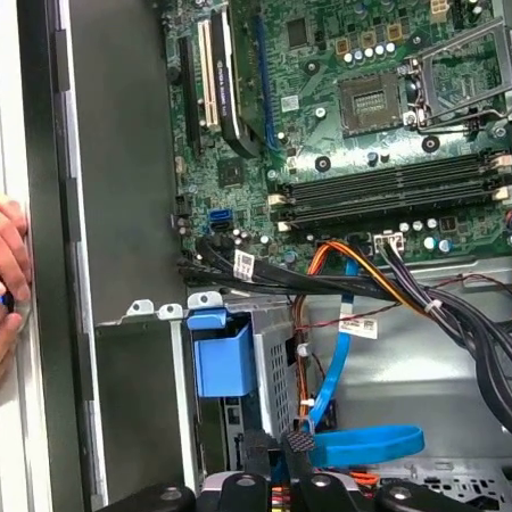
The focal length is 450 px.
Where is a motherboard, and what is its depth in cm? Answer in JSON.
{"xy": [331, 118], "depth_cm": 33.4}
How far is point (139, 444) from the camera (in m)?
0.27
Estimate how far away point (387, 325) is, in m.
0.34
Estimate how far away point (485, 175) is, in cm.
29.3
